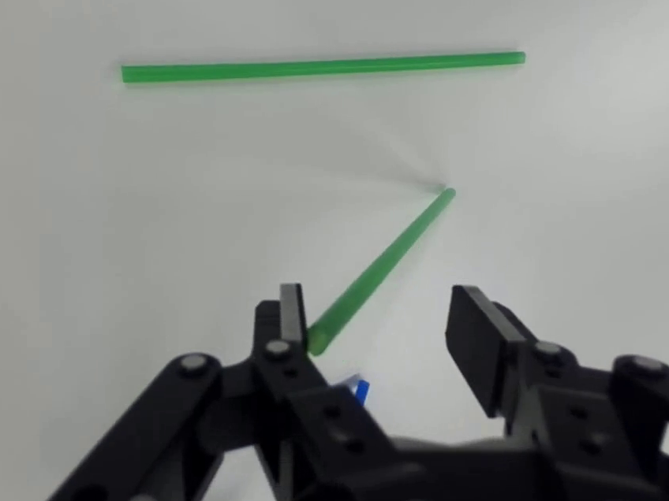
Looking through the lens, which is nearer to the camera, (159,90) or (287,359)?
(287,359)

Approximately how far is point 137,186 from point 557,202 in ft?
0.971

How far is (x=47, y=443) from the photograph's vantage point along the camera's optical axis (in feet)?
0.987

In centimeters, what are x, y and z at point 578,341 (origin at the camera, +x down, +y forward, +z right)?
(7.4, 46.5, 19.6)

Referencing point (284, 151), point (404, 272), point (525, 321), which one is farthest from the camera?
point (525, 321)

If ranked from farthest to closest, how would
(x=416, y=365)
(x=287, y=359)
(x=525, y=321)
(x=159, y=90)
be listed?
(x=525, y=321) > (x=416, y=365) > (x=159, y=90) > (x=287, y=359)

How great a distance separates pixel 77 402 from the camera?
30.2 centimetres

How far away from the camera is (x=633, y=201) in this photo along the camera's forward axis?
17.52 inches

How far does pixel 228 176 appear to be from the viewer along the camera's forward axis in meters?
0.305

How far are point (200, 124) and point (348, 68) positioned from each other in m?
0.093

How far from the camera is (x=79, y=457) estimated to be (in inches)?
12.28

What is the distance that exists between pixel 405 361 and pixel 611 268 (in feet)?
0.620

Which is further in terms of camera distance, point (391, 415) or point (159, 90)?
point (391, 415)

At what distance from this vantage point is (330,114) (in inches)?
12.64

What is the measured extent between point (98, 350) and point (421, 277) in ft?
0.708

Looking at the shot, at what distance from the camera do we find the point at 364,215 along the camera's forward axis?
1.144 feet

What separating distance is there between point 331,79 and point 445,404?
258mm

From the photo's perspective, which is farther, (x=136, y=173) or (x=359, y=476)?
(x=136, y=173)

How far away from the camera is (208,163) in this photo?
0.298 m

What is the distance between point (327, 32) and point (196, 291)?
0.547ft

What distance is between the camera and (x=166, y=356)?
318 millimetres

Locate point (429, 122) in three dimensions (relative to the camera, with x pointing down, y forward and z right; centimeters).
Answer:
(-8.1, 35.0, 5.9)

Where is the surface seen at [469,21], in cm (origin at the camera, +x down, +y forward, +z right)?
(-14.0, 34.3, 8.1)
